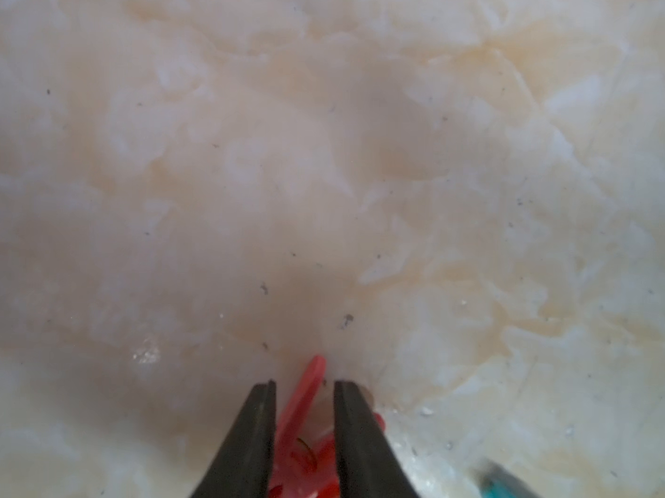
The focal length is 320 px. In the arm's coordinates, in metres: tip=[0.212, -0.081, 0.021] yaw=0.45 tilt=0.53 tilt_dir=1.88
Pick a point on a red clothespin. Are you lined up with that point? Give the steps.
Red clothespin: at (303, 401)
Where the gripper would land: (298, 377)
Offset right in the image ≈ 0.002 m
Offset up in the image ≈ -0.008 m
Image right, in the arm's axes = (cos(yaw), sin(yaw)) = (cos(0.45), sin(0.45)) = (0.900, 0.435)
Image up, in the arm's axes = (-sin(yaw), cos(yaw)) = (-0.435, 0.900)
Move = offset right × image right + offset up × image up = 0.002 × (0.900, 0.435) + (-0.008) × (-0.435, 0.900) = (0.005, -0.006) m
New position = tip + move = (0.212, -0.081) + (0.005, -0.006) = (0.217, -0.087) m
Distance to move = √(0.005² + (-0.006)²) = 0.008 m
Lined up (within 0.02 m)? 0.008 < 0.02, so yes
